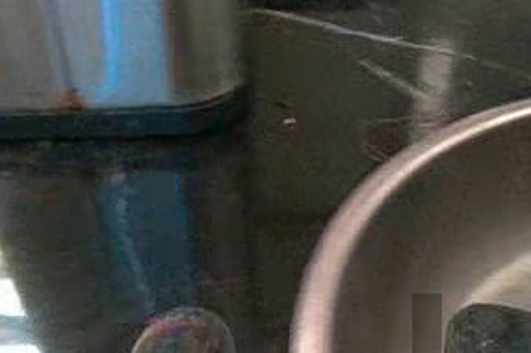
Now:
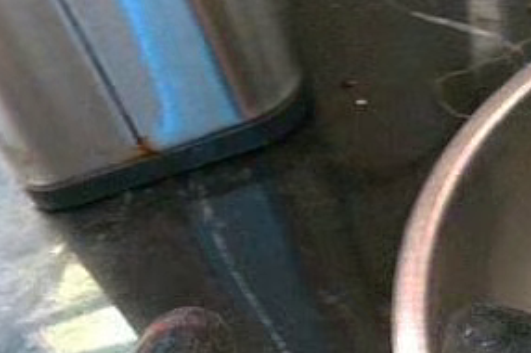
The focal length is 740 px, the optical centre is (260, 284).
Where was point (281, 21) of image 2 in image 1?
[236, 20]
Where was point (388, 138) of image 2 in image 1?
[307, 159]
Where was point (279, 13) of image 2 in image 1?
[237, 12]
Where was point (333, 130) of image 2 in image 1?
[258, 138]
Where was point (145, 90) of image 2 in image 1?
[91, 43]
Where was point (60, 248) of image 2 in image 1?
out of view
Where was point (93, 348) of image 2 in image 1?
out of view
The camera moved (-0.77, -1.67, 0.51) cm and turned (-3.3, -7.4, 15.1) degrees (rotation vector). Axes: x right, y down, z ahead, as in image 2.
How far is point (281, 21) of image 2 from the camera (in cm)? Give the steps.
Match in image 1: (236, 20)
Lens distortion: small
Corrected for the turn = (236, 20) rotated by (3.3, 7.4, -15.1) degrees = (256, -25)
Disparity in y = -25 − 21 = -46 px
Pixels from centre = -25 − 284 = -309 px
Depth = (focal length × move down − pixels from centre × move ahead) ÷ disparity = (740 × (-1.67) − (-309) × 0.51) ÷ (-46) = (-1235.8 − (-157.59)) ÷ (-46) = -1078.21 ÷ (-46) = 23.4 cm
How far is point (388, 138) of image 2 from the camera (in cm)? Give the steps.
Match in image 1: (307, 159)
Lens distortion: small
Corrected for the turn = (307, 159) rotated by (3.3, 7.4, -15.1) degrees = (363, 92)
Disparity in y = 92 − 138 = -46 px
Pixels from centre = 92 − 284 = -192 px
Depth = (focal length × move down − pixels from centre × move ahead) ÷ disparity = (740 × (-1.67) − (-192) × 0.51) ÷ (-46) = (-1235.8 − (-97.92)) ÷ (-46) = -1137.88 ÷ (-46) = 24.7 cm
